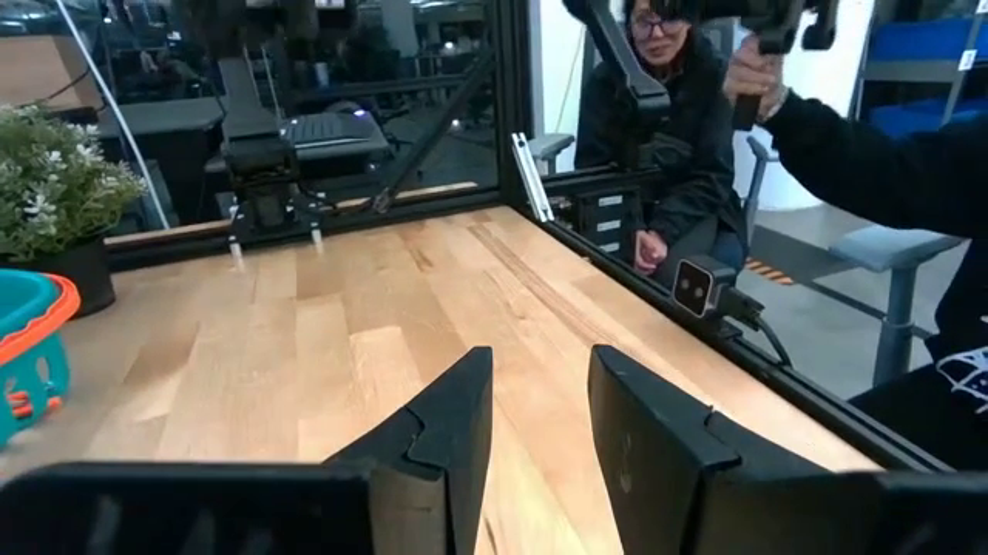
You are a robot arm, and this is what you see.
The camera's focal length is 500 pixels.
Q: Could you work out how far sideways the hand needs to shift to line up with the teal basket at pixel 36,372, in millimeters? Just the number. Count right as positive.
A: -354
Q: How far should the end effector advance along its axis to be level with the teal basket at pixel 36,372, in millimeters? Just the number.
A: 225
